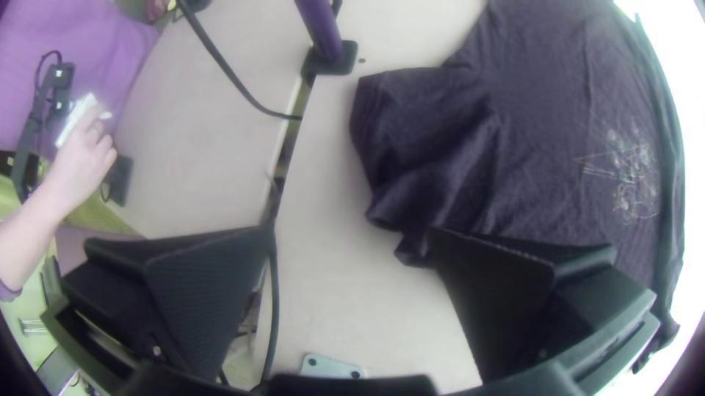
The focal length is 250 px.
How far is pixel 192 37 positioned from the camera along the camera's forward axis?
32.9 cm

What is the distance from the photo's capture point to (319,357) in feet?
0.575

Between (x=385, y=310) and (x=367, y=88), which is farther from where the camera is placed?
(x=367, y=88)

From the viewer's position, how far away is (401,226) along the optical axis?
6.89 inches

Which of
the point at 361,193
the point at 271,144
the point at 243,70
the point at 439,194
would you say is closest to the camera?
the point at 439,194

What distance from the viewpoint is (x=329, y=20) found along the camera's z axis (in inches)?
7.48

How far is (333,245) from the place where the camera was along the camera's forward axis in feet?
0.665

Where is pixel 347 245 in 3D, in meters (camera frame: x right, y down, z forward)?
(-0.005, 0.063, 0.201)

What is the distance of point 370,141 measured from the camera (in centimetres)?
20.5

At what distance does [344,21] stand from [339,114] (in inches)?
5.18

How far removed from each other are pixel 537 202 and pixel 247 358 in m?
0.315

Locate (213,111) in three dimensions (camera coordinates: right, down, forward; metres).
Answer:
(-0.170, -0.069, 0.267)

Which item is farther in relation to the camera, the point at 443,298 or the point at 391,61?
the point at 391,61

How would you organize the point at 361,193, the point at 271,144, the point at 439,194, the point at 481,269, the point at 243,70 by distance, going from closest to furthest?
the point at 481,269 < the point at 439,194 < the point at 361,193 < the point at 271,144 < the point at 243,70

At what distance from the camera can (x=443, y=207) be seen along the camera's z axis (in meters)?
0.163

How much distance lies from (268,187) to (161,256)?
190mm

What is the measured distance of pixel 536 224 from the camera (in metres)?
0.175

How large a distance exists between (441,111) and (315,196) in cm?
13.5

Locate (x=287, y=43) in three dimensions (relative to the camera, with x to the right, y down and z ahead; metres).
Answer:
(-0.080, -0.152, 0.274)

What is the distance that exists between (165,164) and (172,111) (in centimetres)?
8.1

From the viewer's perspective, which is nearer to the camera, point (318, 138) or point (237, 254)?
point (237, 254)

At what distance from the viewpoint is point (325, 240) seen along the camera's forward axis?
205mm

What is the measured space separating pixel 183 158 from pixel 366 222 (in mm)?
231
